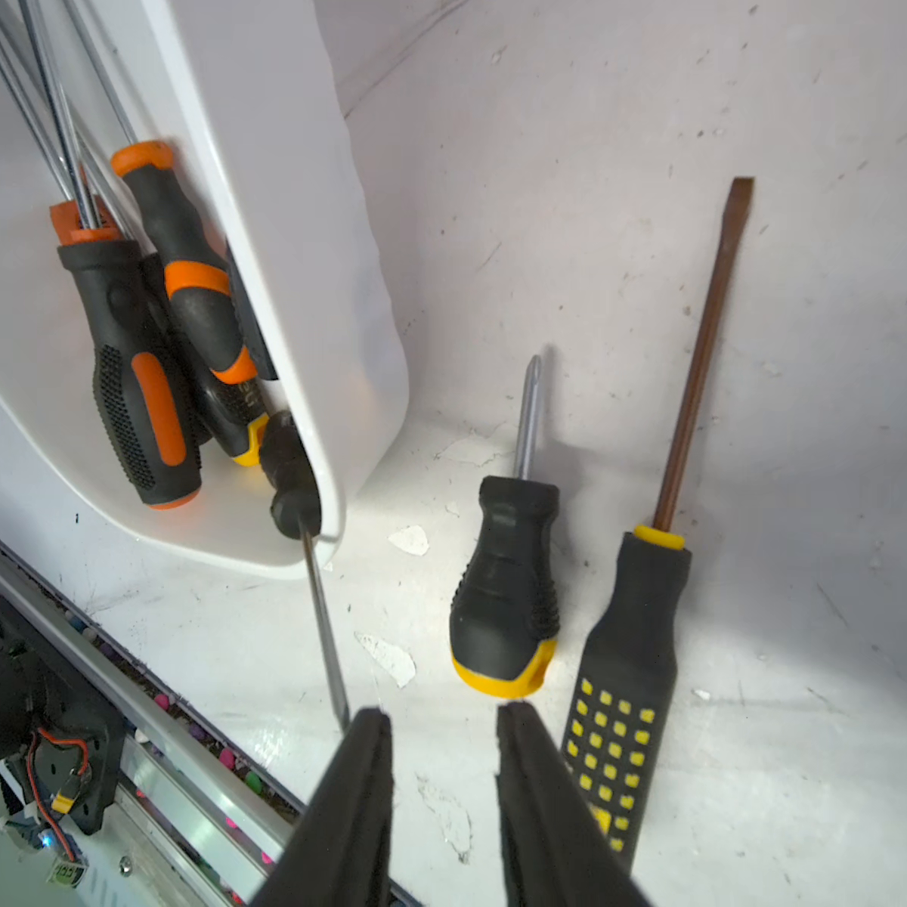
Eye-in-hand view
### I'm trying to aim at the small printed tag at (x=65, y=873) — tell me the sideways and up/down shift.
8.3 in to the left and 9.4 in down, then it's aligned.

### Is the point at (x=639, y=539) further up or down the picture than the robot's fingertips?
In the picture, the point at (x=639, y=539) appears further up.

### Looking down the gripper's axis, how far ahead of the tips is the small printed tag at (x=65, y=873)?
The small printed tag at (x=65, y=873): 3.6 in.

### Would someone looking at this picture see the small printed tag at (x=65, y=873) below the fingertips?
Yes.

